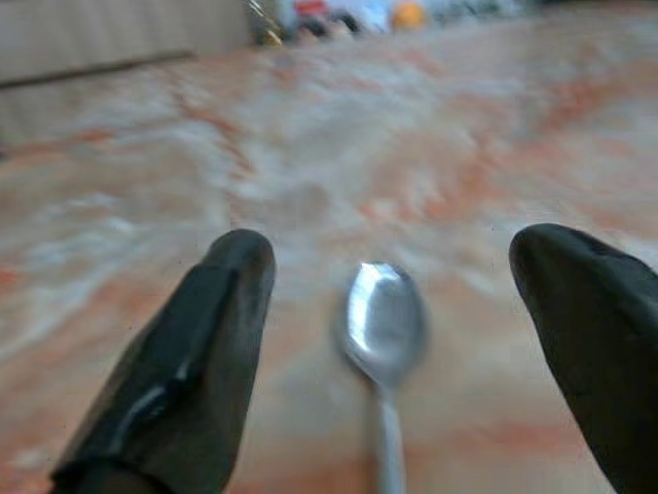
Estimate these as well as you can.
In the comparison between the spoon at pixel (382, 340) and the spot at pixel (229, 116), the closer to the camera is the spoon at pixel (382, 340).
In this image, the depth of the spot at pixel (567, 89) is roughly 40.5 centimetres.
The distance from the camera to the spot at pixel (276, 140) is 40.6 centimetres.
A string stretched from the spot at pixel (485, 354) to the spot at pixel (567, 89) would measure 34.5 centimetres.
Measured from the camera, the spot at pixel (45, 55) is 89.0 centimetres away.
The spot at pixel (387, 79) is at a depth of 50.8 centimetres.
